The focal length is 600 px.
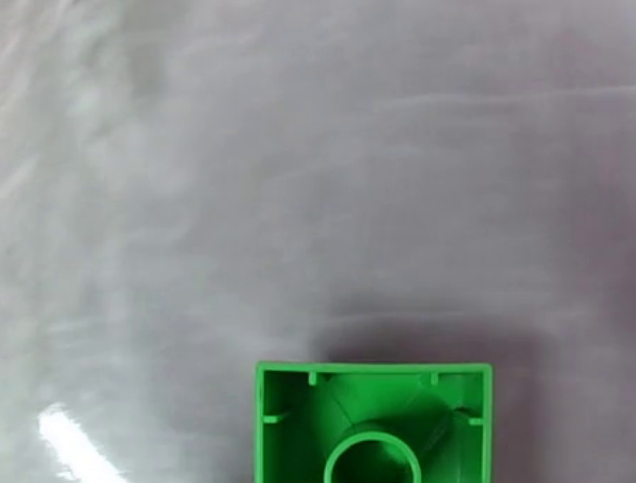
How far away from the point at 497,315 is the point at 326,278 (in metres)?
0.03

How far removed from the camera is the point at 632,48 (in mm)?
115

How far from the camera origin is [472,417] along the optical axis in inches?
2.88

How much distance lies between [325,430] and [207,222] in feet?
0.17

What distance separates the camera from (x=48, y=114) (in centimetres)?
12.5

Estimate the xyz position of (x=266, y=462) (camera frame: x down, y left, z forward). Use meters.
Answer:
(0.029, 0.007, 0.074)

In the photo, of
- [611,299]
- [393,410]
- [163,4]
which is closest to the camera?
[393,410]

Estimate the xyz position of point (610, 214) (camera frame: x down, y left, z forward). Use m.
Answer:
(-0.006, -0.057, 0.107)

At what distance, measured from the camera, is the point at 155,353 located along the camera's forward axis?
11.0 centimetres

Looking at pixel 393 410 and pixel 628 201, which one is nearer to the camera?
pixel 393 410

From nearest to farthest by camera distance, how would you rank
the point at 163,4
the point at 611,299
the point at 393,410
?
the point at 393,410, the point at 611,299, the point at 163,4

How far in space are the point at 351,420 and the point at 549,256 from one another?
0.05 m

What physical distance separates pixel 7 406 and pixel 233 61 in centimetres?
8.9

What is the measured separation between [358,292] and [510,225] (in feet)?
0.10

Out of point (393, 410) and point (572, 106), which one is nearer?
point (393, 410)

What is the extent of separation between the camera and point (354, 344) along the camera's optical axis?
10.7 cm

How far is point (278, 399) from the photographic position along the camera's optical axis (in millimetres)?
80

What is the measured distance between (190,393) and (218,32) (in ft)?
0.25

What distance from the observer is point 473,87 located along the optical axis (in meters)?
0.12

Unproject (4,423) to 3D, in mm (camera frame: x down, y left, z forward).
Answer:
(38, 69, 110)

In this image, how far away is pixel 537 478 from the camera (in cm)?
9.8

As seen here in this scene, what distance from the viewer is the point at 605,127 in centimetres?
11.1
